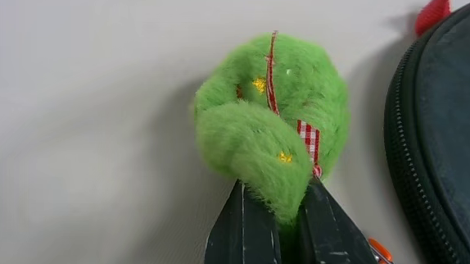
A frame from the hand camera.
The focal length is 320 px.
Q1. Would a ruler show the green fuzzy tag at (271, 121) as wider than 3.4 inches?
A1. No.

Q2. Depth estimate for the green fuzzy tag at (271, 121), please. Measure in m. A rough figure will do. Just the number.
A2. 0.08

